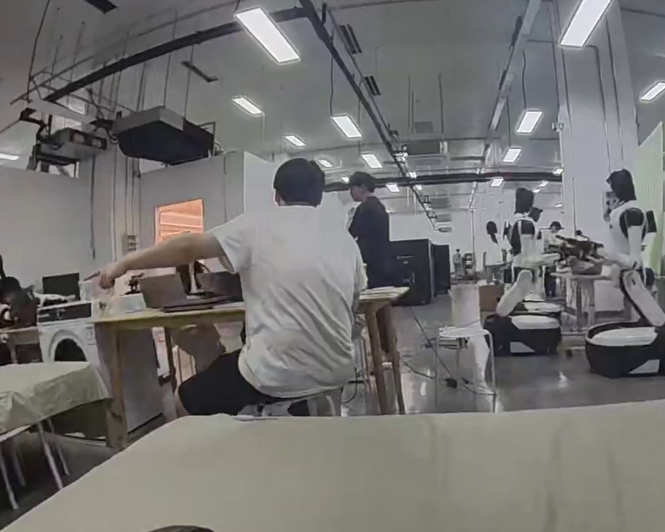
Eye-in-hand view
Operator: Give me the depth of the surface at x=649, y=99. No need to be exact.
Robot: about 19 feet
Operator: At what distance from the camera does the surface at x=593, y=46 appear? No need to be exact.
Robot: about 16 feet
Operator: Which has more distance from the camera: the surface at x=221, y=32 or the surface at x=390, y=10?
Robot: the surface at x=390, y=10
